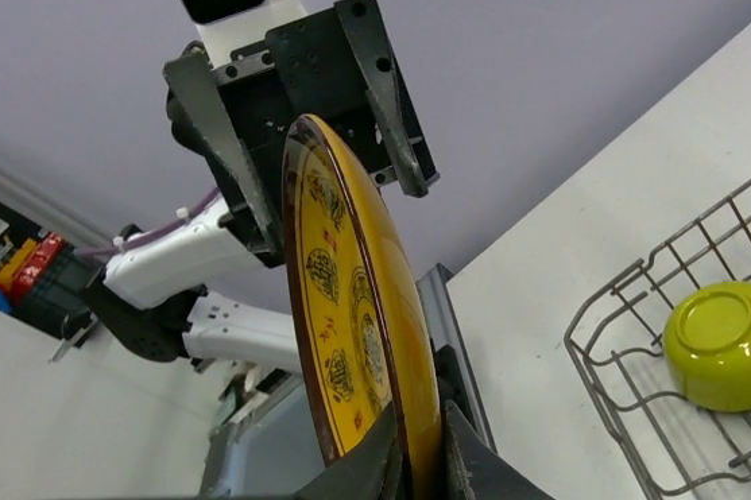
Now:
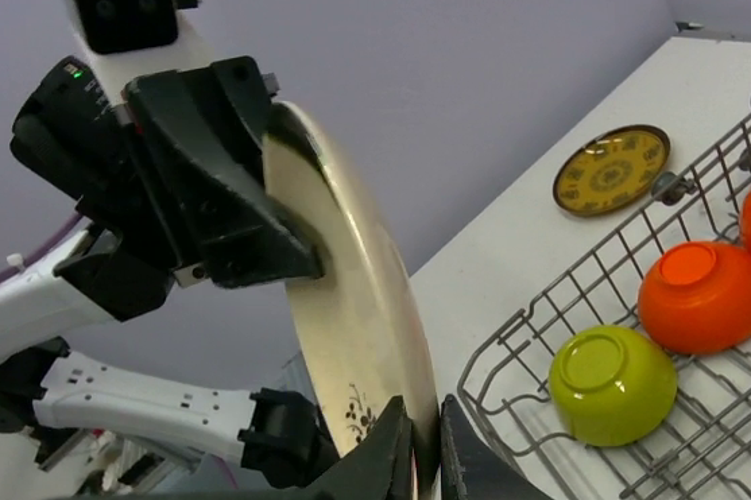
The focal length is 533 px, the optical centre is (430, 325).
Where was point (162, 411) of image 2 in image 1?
[285, 342]
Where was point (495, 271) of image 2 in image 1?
[617, 213]
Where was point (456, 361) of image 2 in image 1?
[567, 307]
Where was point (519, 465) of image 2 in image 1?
[622, 421]
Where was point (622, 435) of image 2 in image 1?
[740, 402]
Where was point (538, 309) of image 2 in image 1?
[659, 260]
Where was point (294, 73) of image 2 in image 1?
[416, 0]
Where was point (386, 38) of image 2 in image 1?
out of view
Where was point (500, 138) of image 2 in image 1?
[636, 62]
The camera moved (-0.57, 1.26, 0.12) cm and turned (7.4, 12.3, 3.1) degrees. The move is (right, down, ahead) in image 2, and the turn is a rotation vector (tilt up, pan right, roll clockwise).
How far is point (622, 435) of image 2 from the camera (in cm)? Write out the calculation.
In image 1: (740, 402)
Lens distortion: small
Corrected for the turn = (740, 402) rotated by (-7.4, -12.3, -3.1) degrees = (612, 450)
Disparity in y = 450 - 435 = 15 px
Pixels from centre = 450 - 325 = 125 px
Depth = (focal length · move down - pixels from centre · move ahead) / disparity = (533 · 1.26 - 125 · 0.12) / 15 = (671.58 - 15) / 15 = 656.58 / 15 = 43.8 cm
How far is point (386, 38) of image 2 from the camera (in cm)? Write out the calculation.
In image 1: out of view, so can't triangulate
Depth by eye ≈ 68.9 cm
